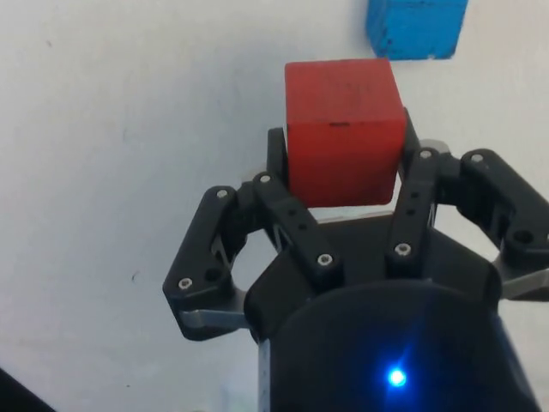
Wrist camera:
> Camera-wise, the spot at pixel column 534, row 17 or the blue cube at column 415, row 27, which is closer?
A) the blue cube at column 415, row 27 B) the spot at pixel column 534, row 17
A) the blue cube at column 415, row 27
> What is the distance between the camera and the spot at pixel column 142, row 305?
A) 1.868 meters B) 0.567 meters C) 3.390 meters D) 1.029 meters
B) 0.567 meters
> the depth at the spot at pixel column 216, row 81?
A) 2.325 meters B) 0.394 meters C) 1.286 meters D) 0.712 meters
B) 0.394 meters
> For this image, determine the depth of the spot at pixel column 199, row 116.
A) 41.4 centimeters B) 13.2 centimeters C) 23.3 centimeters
A) 41.4 centimeters
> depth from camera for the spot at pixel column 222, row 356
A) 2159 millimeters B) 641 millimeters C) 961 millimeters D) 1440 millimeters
B) 641 millimeters
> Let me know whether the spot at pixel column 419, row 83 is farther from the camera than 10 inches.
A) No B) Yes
B) Yes
